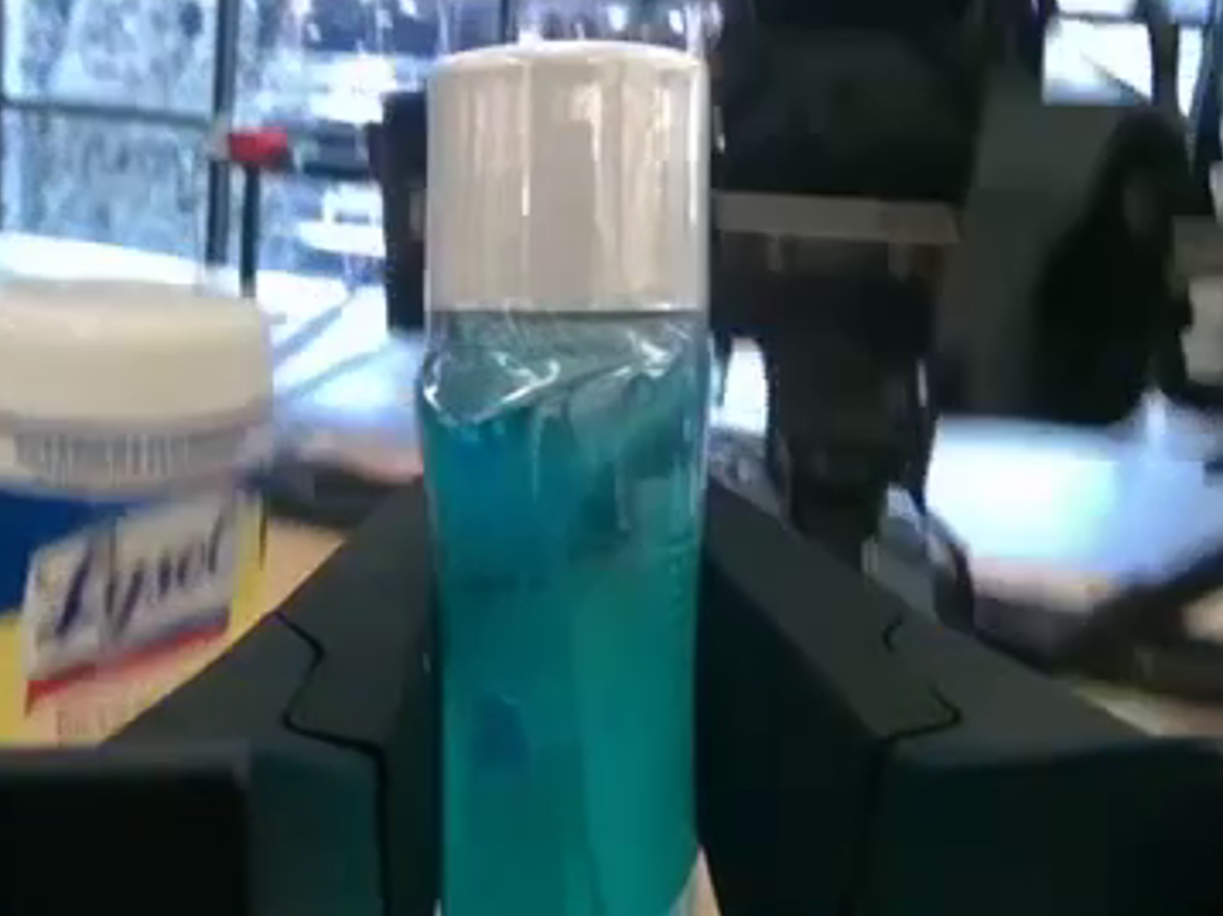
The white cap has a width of 2.2 cm.
